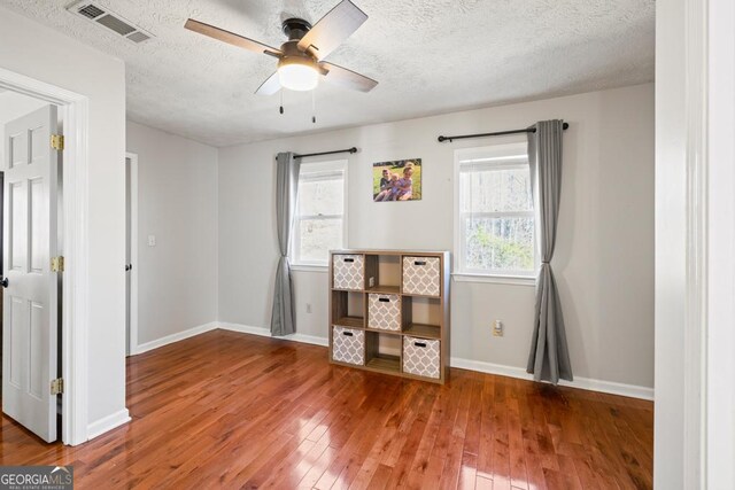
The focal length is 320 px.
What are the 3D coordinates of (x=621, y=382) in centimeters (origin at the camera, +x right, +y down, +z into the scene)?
(214, 116, 269)

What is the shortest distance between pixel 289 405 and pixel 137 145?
3225mm

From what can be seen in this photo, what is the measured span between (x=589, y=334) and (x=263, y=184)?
393 cm

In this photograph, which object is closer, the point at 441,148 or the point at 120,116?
the point at 120,116

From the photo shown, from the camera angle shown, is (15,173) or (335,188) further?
(335,188)

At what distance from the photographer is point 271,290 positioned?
4180mm

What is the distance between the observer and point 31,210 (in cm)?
215

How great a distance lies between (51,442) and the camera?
6.59 ft

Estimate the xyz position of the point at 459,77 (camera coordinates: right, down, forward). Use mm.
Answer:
(731, -1326, 2531)

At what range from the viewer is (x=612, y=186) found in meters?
2.71

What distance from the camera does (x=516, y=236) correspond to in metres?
3.09

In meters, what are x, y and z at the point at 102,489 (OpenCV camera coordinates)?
(-1.38, 1.27, 1.66)

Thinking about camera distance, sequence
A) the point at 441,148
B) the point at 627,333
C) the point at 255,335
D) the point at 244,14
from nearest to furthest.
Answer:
the point at 244,14 → the point at 627,333 → the point at 441,148 → the point at 255,335

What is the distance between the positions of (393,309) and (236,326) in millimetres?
2476

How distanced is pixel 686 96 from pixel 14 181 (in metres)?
3.49

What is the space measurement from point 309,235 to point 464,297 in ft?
6.57

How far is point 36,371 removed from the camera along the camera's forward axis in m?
2.09

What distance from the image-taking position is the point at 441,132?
3.29 meters

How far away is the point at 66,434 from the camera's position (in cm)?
202

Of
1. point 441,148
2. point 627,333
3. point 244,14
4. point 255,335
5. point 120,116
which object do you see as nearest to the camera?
point 244,14

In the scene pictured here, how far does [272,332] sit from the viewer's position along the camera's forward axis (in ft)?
12.8

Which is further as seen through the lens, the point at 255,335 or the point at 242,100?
the point at 255,335

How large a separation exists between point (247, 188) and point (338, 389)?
9.41ft
